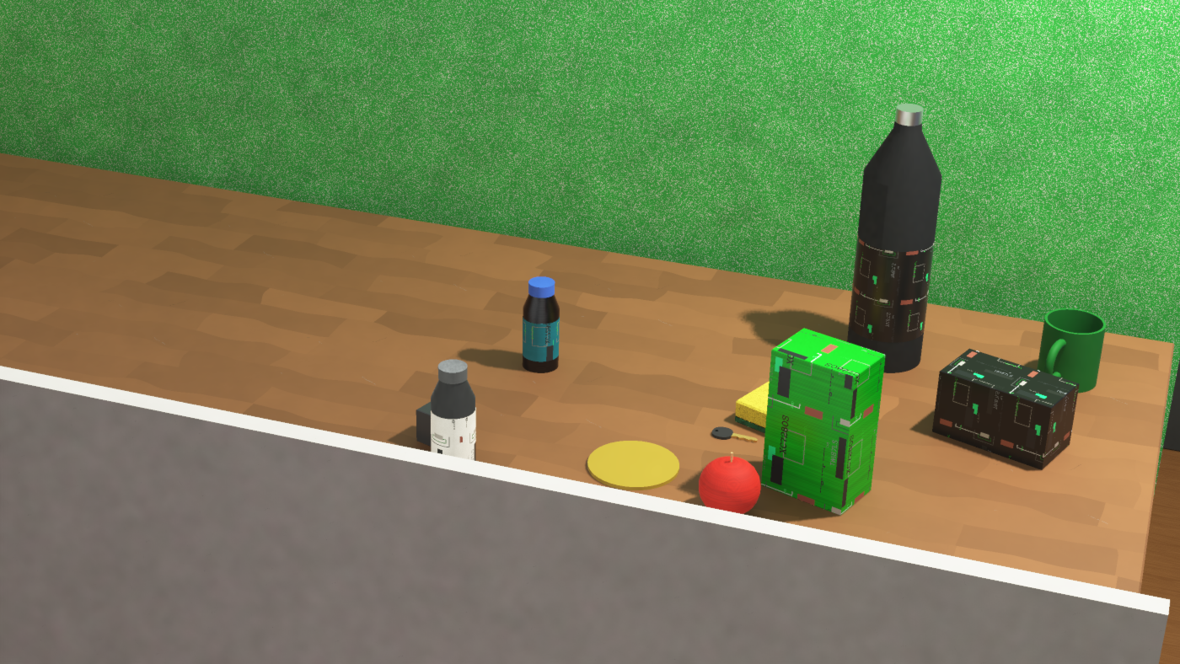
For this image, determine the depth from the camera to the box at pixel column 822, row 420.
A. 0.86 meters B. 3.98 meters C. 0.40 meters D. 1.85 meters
D. 1.85 meters
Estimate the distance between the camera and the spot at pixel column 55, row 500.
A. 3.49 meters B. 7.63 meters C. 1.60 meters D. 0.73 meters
C. 1.60 meters
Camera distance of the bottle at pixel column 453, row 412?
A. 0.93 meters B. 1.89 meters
B. 1.89 meters
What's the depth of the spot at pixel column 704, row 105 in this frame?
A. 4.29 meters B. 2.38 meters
B. 2.38 meters
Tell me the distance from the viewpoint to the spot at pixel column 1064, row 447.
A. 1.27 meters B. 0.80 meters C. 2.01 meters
C. 2.01 meters
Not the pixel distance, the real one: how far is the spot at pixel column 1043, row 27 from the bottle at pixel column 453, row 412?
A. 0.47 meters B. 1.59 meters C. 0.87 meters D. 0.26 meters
C. 0.87 meters
